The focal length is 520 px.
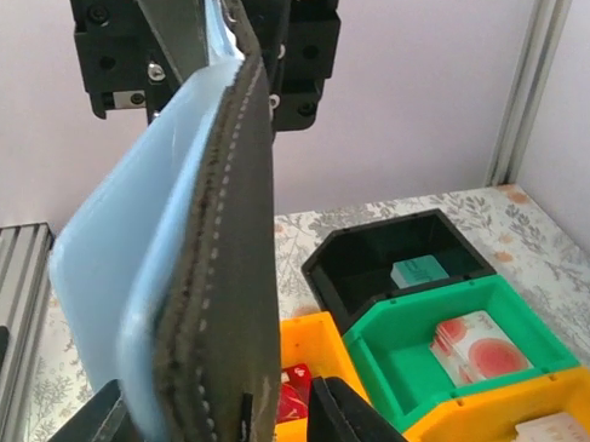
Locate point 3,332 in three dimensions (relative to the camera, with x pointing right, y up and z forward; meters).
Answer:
(-0.358, -0.137, 0.593)

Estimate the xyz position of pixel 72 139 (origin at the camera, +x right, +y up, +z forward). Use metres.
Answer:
(-0.312, 0.114, 0.692)

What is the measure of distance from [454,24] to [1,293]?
0.698 metres

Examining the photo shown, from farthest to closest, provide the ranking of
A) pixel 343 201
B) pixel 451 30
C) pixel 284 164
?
1. pixel 343 201
2. pixel 284 164
3. pixel 451 30

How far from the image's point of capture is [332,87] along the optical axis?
729 millimetres

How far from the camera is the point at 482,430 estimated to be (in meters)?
0.497

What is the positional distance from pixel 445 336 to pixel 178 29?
49.5 centimetres

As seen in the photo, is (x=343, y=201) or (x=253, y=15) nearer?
(x=253, y=15)

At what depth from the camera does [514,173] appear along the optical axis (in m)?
0.866

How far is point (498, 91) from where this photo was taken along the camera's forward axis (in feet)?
2.595

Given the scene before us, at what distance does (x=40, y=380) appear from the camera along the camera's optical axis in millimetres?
554

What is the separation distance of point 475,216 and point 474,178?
116mm

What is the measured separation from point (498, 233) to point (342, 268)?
0.792 ft

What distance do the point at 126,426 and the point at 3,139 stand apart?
71.4 centimetres

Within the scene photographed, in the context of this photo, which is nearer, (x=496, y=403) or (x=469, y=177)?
(x=496, y=403)

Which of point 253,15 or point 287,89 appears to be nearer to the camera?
point 253,15

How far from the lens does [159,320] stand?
0.182 ft

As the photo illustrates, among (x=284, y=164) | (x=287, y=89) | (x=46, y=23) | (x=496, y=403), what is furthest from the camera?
(x=284, y=164)

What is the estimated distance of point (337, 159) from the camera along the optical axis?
80.5 cm

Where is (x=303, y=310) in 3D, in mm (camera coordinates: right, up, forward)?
(8, -110, 646)

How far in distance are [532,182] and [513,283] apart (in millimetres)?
212

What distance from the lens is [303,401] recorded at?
523mm

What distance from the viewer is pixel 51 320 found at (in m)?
0.623
